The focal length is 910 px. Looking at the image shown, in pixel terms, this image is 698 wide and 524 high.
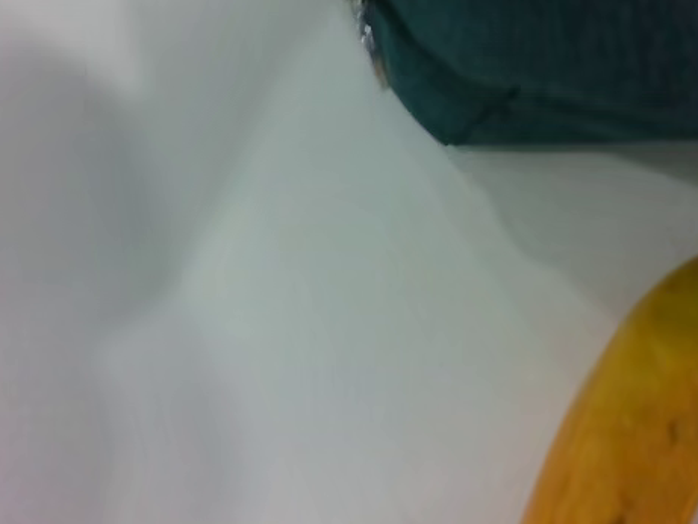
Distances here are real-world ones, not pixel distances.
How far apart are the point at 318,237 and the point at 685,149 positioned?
0.111 metres

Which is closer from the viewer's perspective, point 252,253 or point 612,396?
point 612,396

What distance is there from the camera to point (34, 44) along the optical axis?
12.67 inches

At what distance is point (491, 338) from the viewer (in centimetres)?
26.1

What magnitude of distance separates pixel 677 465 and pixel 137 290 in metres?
0.164

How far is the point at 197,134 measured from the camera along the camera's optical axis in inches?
11.77

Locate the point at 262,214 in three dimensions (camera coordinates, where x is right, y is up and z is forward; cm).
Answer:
(-2.7, 1.5, 28.6)

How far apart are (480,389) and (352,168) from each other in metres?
0.079

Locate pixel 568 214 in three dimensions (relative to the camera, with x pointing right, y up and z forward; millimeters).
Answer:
(64, 14, 266)

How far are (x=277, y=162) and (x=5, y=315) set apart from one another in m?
0.097

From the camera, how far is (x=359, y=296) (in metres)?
0.273

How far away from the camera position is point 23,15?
1.070ft

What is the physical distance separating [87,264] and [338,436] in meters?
0.098

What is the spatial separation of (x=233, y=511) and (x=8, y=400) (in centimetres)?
7.9

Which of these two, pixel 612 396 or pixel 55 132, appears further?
pixel 55 132

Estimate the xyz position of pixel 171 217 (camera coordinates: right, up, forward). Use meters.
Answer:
(-0.056, 0.014, 0.292)

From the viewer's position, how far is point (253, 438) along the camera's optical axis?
267 mm

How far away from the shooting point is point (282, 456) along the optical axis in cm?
26.4

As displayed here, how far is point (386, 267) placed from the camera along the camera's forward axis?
0.274 m

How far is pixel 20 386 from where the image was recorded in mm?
284
